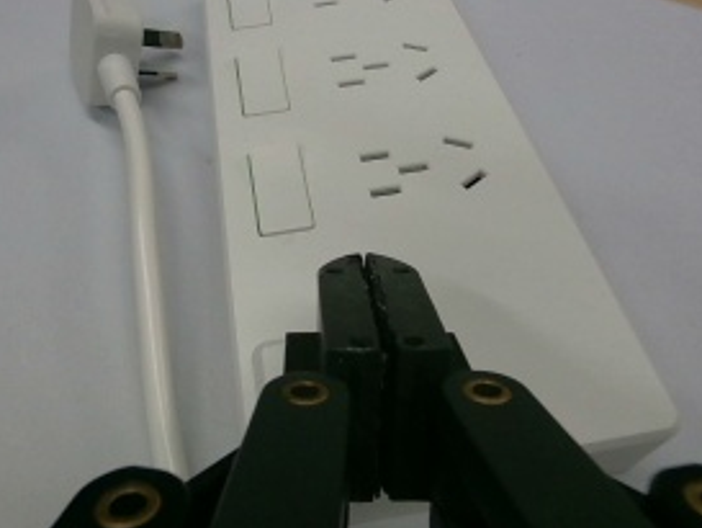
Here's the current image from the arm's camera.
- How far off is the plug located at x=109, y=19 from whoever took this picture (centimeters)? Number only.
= 17.3
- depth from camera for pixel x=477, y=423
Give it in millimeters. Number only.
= 63
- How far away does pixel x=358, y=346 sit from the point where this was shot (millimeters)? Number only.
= 76
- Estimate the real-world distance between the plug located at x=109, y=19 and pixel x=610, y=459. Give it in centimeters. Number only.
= 18.4
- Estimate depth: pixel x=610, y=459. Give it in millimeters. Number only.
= 116
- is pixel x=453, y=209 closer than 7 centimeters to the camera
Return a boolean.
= false
